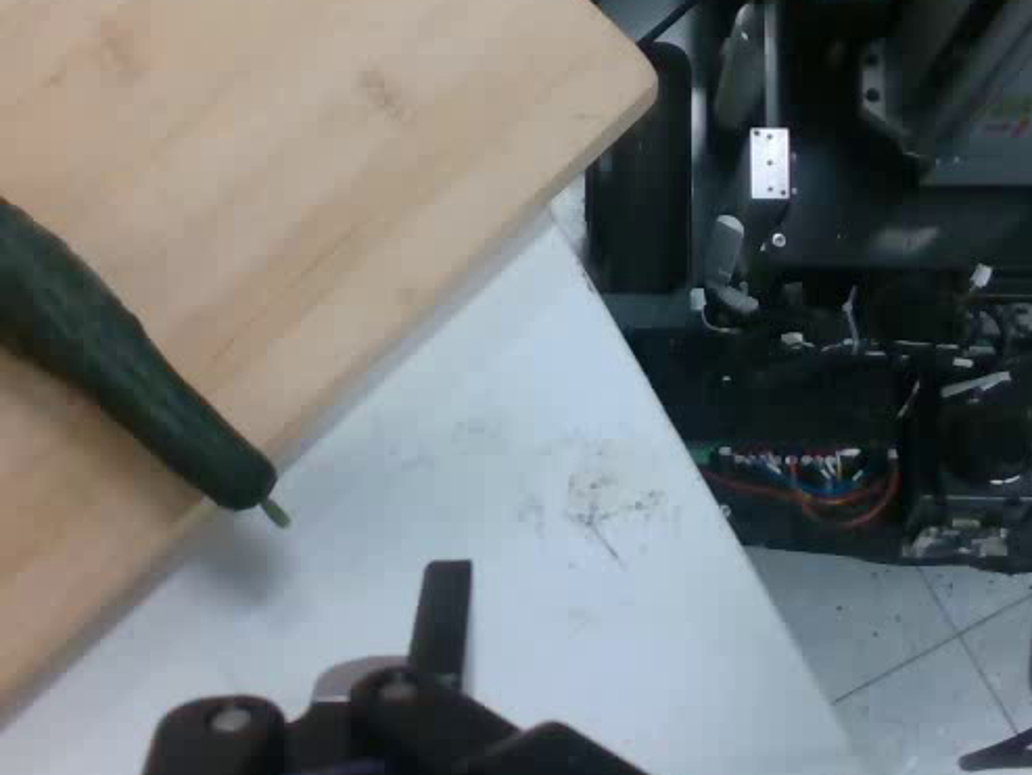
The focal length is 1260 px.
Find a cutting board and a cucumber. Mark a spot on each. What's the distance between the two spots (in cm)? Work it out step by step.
Cutting board: at (287, 103), depth ≈ 41.0 cm
Cucumber: at (36, 318), depth ≈ 36.2 cm
Gap in the image plane ≈ 9.5 cm
Depth gap = 41.0 − 36.2 = 4.8 cm
Straight-line distance = √(gap in the image plane² + depth gap²) = √(9.5² + 4.8²) = 10.6 cm
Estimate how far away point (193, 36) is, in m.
0.415
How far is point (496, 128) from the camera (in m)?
0.408
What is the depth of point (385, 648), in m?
0.380
